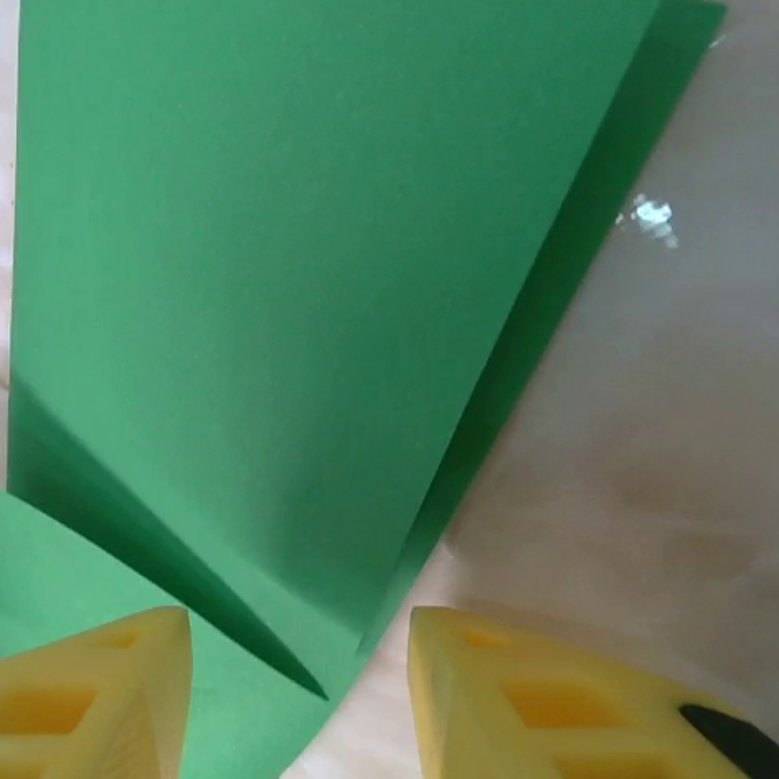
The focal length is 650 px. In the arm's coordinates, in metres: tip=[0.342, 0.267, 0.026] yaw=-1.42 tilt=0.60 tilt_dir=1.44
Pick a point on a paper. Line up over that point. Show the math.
Paper: at (266, 672)
Going straight down, the gripper lands at: (356, 582)
Gap right in the image ≈ -0.019 m
Gap up in the image ≈ -0.027 m
Image right, in the arm's axes = (cos(yaw), sin(yaw)) = (cos(-1.42), sin(-1.42)) = (0.150, -0.989)
Image up, in the arm's axes = (-sin(yaw), cos(yaw)) = (0.989, 0.150)
Move = gap right × image right + gap up × image up = -0.019 × (0.150, -0.989) + (-0.027) × (0.989, 0.150) = (-0.030, 0.015) m
Goal = tip + move = (0.342, 0.267) + (-0.030, 0.015) = (0.312, 0.282) m
Length of the move = √((-0.030)² + 0.015²) = 0.034 m
Lined up before moving (within 0.02 m)? 0.034 ≥ 0.02, so no
